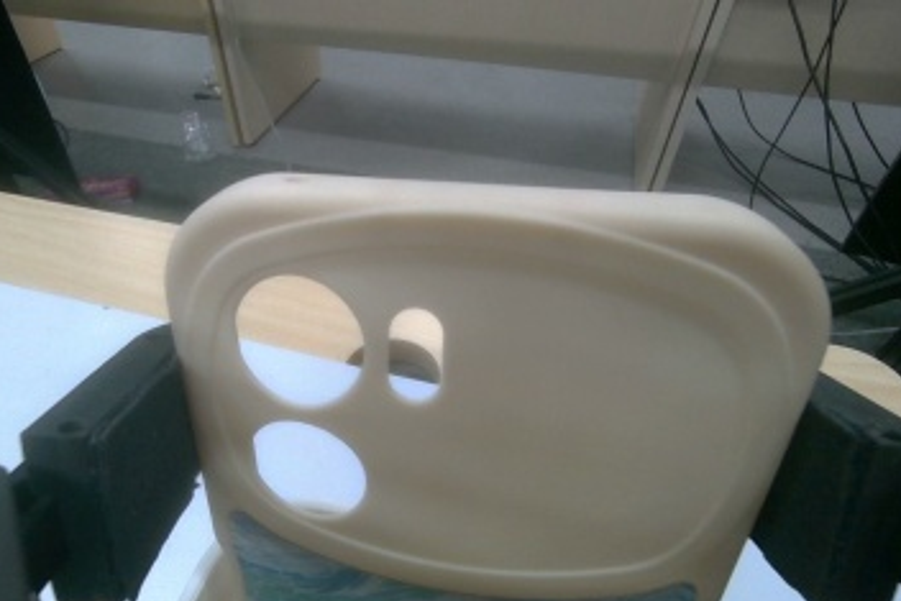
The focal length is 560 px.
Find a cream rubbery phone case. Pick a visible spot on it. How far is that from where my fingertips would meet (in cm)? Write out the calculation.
Where the fingertips would meet: pixel (435, 339), depth ≈ 11.2 cm
Cream rubbery phone case: pixel (569, 476), depth ≈ 7.5 cm
Ahead = object depth - fingertip depth = 7.5 - 11.2 = -3.7 cm
Right of the fingertips ≈ 1.5 cm
Down from the fingertips ≈ 1.6 cm
Straight-line distance = sqrt(ahead^2 + right^2 + down^2) = sqrt((-3.7)^2 + 1.5^2 + 1.6^2) = 4.3 cm
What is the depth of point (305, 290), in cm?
33.2
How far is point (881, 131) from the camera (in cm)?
144.6
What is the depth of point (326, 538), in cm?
8.5
